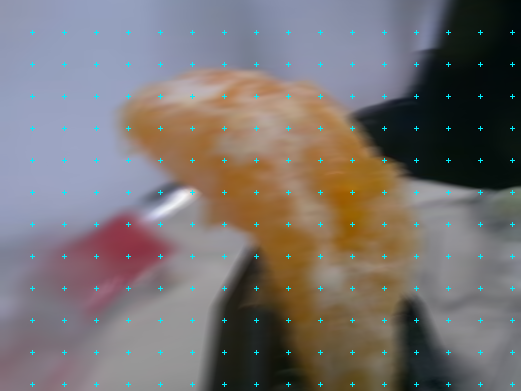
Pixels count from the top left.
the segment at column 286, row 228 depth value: 5.7 centimetres
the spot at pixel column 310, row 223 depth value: 5.8 centimetres
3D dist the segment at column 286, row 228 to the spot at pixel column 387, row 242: 1.7 centimetres
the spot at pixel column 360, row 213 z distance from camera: 6.1 centimetres
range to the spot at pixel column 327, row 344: 5.5 centimetres
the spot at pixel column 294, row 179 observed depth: 6.0 centimetres
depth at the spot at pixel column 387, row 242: 6.1 centimetres
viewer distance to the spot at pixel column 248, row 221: 6.1 centimetres
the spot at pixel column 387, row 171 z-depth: 6.5 centimetres
